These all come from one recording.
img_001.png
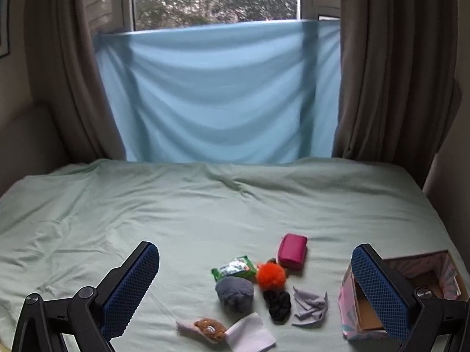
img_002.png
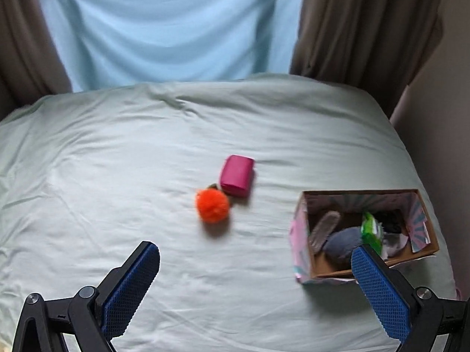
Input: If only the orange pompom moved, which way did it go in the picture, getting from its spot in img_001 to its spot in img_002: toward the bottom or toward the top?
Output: toward the top
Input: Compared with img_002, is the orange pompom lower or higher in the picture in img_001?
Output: lower
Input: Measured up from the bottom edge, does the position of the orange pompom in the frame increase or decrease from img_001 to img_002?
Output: increase
